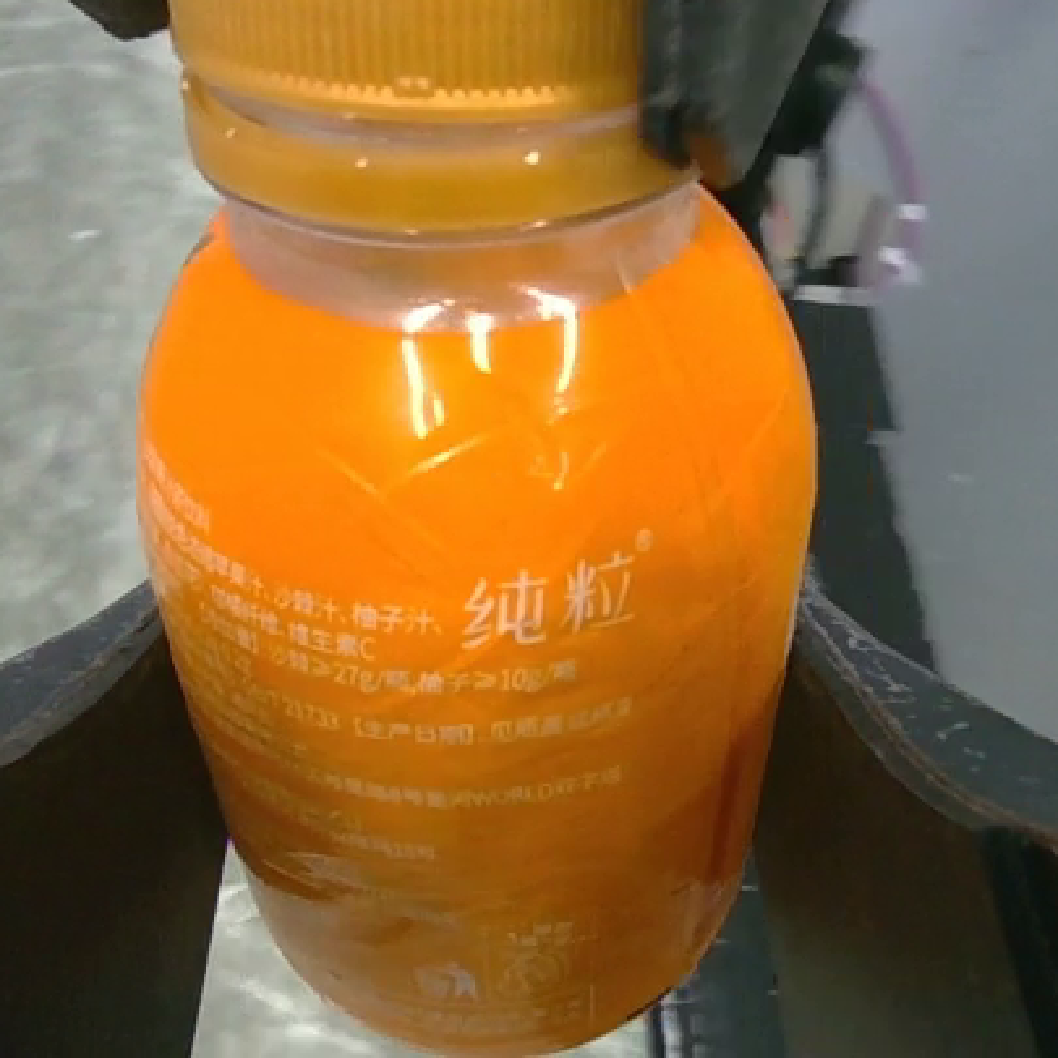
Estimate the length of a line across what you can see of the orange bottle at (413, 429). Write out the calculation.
Real size ≈ 5.5 cm
Opposite edges: (142, 429), (811, 429)
Size in pixels = 811 - 142 = 669 px
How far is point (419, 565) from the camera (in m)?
0.080
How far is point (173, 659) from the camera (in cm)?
10.5
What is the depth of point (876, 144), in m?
0.570
